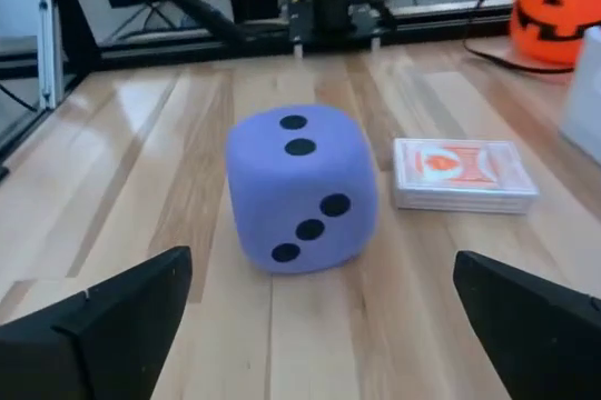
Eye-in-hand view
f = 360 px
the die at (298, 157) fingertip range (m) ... 0.09
